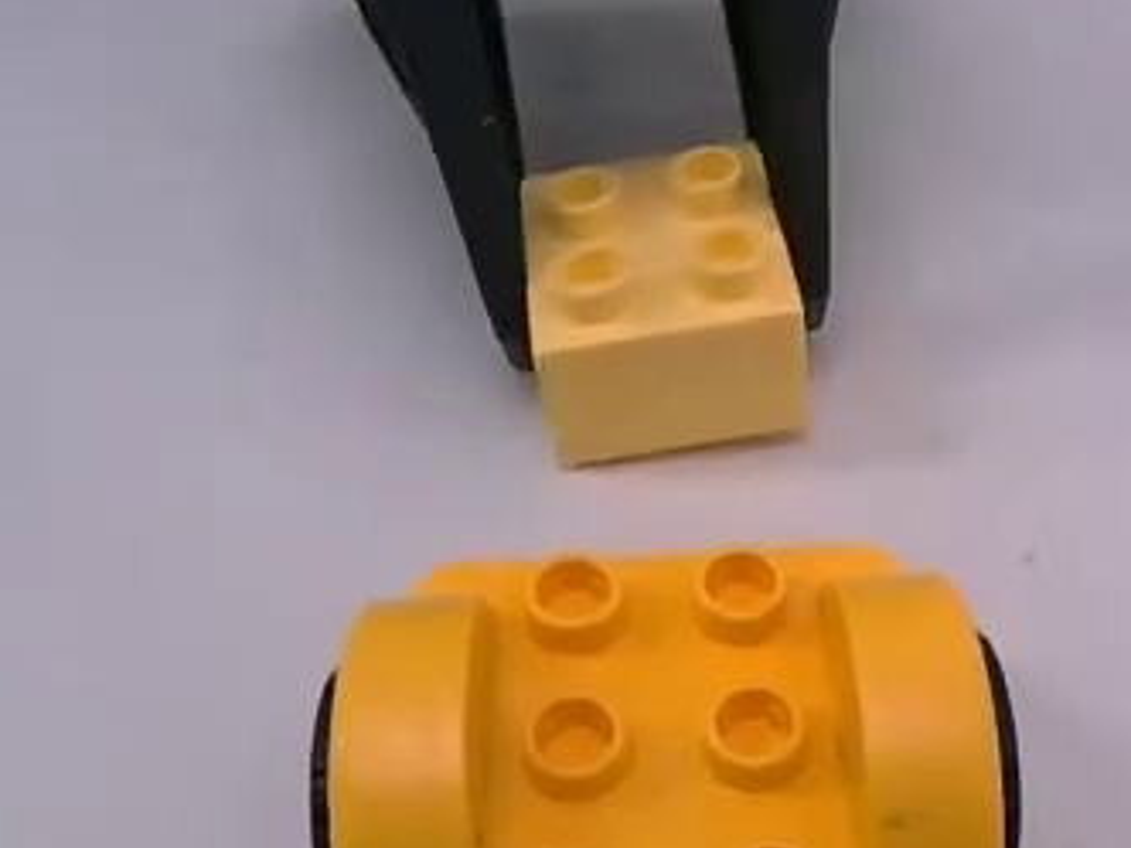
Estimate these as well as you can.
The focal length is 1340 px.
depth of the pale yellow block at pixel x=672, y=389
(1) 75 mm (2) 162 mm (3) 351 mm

2

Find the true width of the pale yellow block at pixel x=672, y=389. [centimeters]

3.2 cm.

